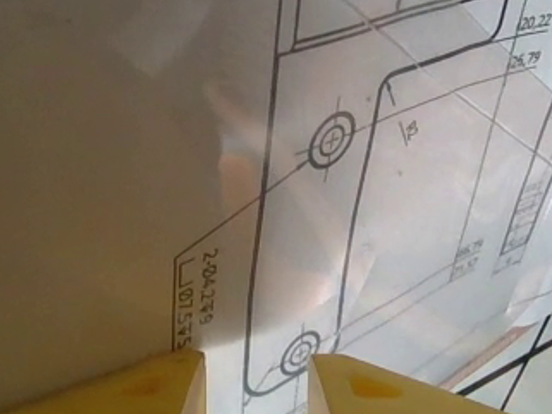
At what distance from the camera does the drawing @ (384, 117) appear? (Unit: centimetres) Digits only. 9.5
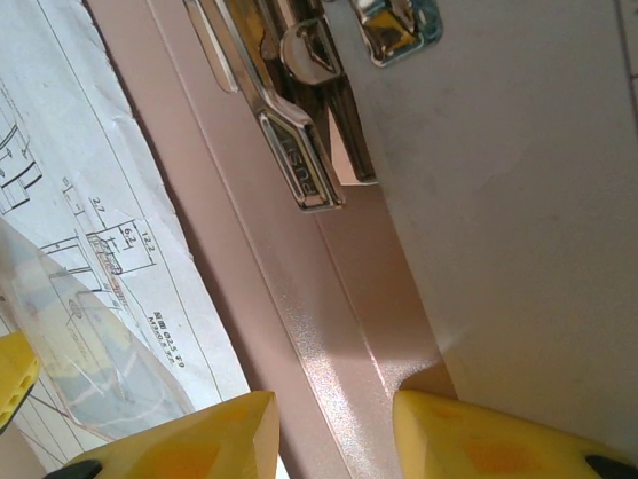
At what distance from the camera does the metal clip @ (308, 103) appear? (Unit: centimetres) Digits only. 6.8
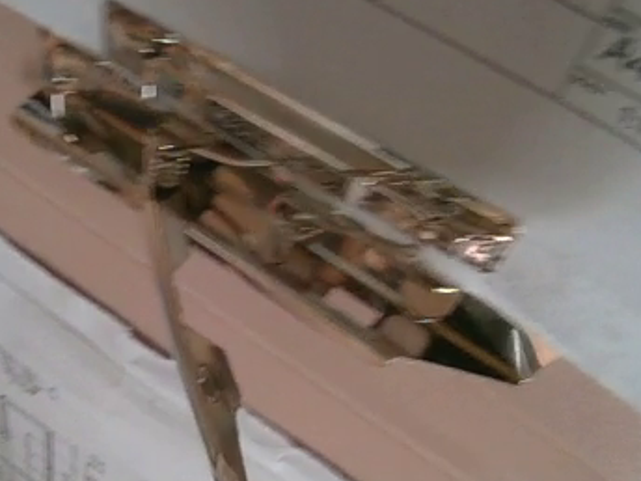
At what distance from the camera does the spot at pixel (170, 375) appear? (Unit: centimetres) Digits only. 15.7
